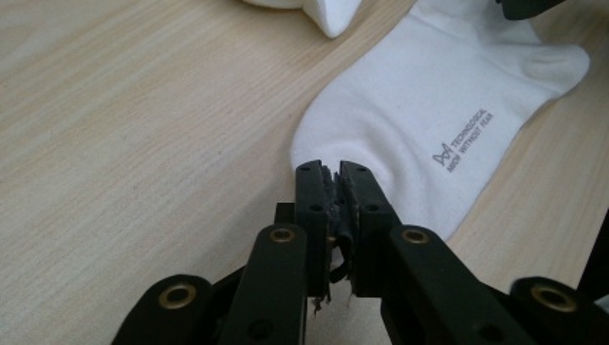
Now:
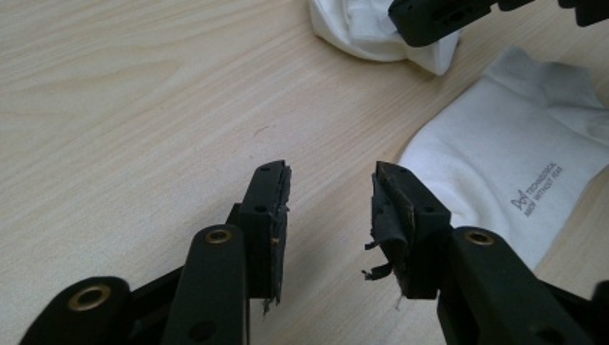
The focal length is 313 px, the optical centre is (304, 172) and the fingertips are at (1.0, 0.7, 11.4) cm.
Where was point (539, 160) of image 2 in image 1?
[468, 108]
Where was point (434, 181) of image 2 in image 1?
[344, 140]
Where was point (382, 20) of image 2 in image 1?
out of view
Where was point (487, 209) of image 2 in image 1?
[402, 166]
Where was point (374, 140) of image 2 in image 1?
[277, 101]
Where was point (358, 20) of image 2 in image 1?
out of view
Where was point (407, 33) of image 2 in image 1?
out of view
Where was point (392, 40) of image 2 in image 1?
out of view
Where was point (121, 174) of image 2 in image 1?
out of view
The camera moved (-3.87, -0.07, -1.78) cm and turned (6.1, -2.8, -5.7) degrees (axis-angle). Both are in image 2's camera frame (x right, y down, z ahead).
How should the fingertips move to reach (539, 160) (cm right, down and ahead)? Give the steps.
In image 1: (468, 108)
Lens distortion: small
Corrected for the turn = (468, 108) rotated by (-6.1, 2.8, 5.7) degrees = (490, 158)
Parallax in x = 490 − 539 = -49 px
Pixels from centre = 490 − 304 = 186 px
Depth = (focal length × move right − pixels from centre × move ahead) ÷ parallax = (313 × (-3.87) − 186 × (-1.78)) ÷ (-49) = (-1211.31 − (-331.08)) ÷ (-49) = -880.23 ÷ (-49) = 18.0 cm
Right of the camera ≈ 13.7 cm
Down from the camera ≈ -0.7 cm
Offset = (right, down, depth) − fingertips = (13.7, -0.7, 18.0) − (1.0, 0.7, 11.4) = (12.7, -1.4, 6.6) cm
Would the fingertips close on that exact spot? no
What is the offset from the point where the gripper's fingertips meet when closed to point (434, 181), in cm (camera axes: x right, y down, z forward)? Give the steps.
In image 1: (344, 140)
Lens distortion: small
Corrected for the turn = (344, 140) rotated by (-6.1, 2.8, 5.7) degrees = (361, 178)
Parallax in x = 361 − 434 = -73 px
Pixels from centre = 361 − 304 = 57 px
Depth = (focal length × move right − pixels from centre × move ahead) ÷ parallax = (313 × (-3.87) − 57 × (-1.78)) ÷ (-73) = (-1211.31 − (-101.46)) ÷ (-73) = -1109.85 ÷ (-73) = 15.2 cm
Right of the camera = (x − centre x) × depth ÷ focal length = (434 − 304) × 15.2 ÷ 313 = 6.3 cm
Down from the camera = (y − centre y) × depth ÷ focal length = (181 − 172) × 15.2 ÷ 313 = 0.4 cm
Offset = (right, down, depth) − fingertips = (6.3, 0.4, 15.2) − (1.0, 0.7, 11.4) = (5.3, -0.3, 3.8) cm
Would the fingertips close on that exact spot? no
